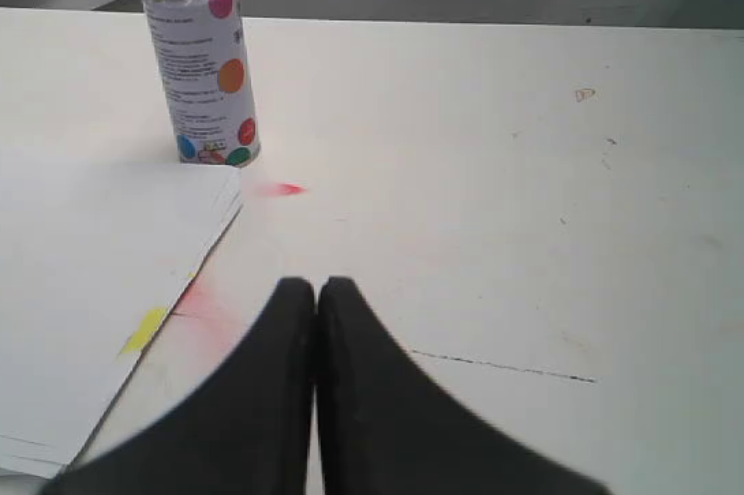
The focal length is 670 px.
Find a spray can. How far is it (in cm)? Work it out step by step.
Location: (201, 64)
Endpoints: (156, 54), (244, 39)
Apparent span = √((244 - 156)² + (54 - 39)²) = 89 px
True span ≈ 5.7 cm
Depth = focal length · true span / apparent span = 670 · 5.7 / 89 = 42.9 cm
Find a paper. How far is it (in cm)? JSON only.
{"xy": [22, 284], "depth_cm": 39.2}
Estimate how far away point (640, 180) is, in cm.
43.4
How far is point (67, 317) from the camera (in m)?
0.37
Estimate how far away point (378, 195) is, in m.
0.44
